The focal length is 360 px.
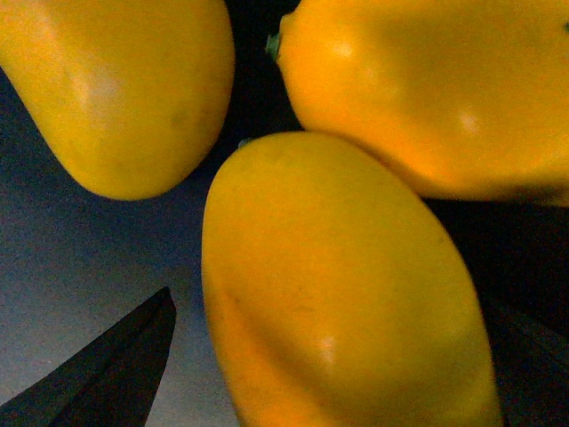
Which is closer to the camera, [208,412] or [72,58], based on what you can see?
[72,58]

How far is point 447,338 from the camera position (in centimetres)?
6.3

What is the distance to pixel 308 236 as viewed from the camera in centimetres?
6.4

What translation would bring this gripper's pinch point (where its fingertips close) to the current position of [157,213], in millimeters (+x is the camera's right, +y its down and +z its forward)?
(-51, -24, 21)

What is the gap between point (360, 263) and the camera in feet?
0.202

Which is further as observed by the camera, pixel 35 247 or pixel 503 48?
pixel 35 247

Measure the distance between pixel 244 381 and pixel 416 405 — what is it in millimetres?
33

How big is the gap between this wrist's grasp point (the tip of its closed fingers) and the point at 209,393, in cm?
5.0

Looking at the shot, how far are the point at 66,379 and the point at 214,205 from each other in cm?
4.3

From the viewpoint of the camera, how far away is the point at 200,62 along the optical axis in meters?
0.080

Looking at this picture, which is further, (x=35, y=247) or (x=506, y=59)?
(x=35, y=247)

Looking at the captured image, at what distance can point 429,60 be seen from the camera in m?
0.068

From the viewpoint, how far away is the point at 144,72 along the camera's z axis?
0.242ft

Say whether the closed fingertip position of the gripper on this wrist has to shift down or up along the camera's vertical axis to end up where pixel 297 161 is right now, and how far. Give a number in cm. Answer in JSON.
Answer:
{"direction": "up", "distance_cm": 3.3}

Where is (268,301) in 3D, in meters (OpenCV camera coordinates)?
(-0.003, 0.016, 0.066)

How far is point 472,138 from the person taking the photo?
0.069 m

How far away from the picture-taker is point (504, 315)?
8.3cm

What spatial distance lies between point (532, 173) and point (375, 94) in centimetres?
3.5

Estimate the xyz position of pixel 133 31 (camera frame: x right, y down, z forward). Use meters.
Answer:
(-0.031, -0.038, 0.072)

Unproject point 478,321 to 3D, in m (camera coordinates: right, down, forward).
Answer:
(0.038, 0.021, 0.069)

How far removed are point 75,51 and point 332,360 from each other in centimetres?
7.7

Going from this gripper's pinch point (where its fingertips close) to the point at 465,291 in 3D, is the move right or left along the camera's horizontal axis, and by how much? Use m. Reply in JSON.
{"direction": "right", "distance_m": 0.027}

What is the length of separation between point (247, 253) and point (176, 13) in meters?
0.053

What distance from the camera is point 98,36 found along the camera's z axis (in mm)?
70

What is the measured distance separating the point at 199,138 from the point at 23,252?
82mm
